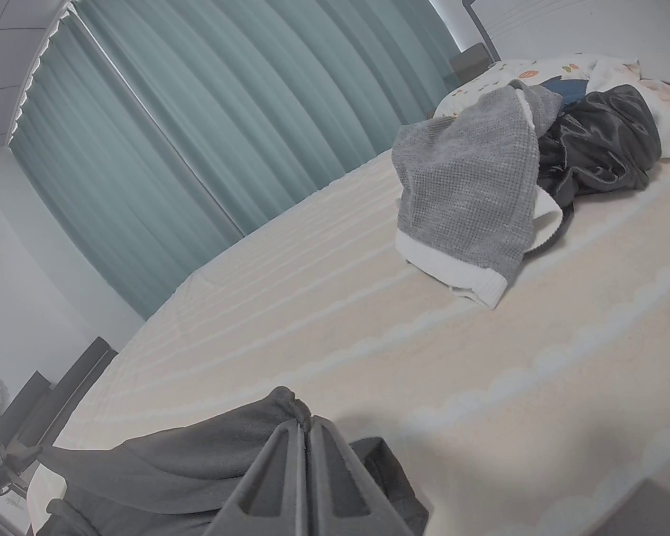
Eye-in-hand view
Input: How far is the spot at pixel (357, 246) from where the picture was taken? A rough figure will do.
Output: About 15 in from the camera.
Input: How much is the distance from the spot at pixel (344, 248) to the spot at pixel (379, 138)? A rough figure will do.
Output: Somewhere around 47 in.
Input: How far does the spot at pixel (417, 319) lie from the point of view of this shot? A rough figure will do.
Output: Close to 8 in.
